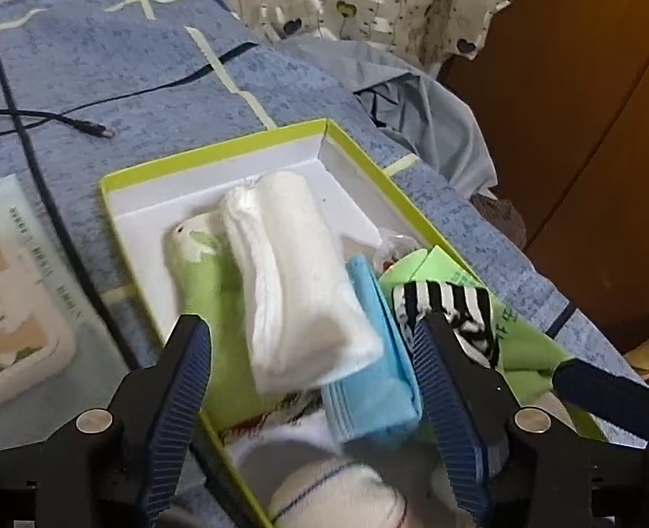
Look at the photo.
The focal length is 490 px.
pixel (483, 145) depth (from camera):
76.5 cm
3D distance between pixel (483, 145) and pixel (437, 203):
50.0 cm
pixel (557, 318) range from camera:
29.1 cm
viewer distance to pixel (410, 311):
20.2 cm
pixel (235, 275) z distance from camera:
22.3 cm
